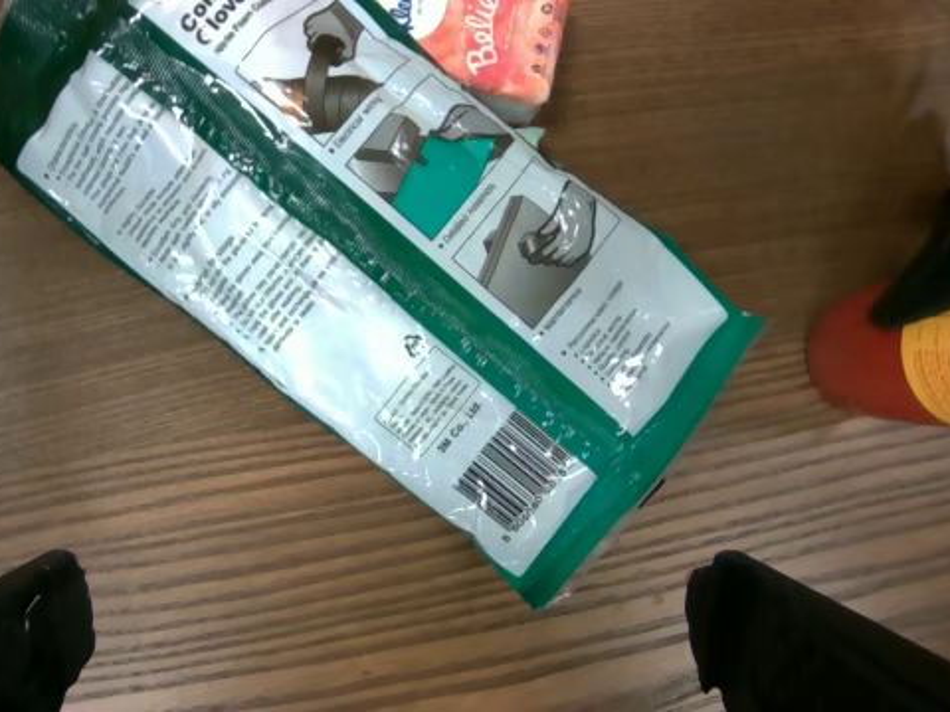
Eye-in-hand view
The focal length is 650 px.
Would driving the gripper straight ahead bring it within 1cm of the package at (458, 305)?

no

Relative to the photo, should the package be pushed down or up so it arrives at the barcode?

down

In terms of horizontal position, does the gripper sit left of the barcode?

yes

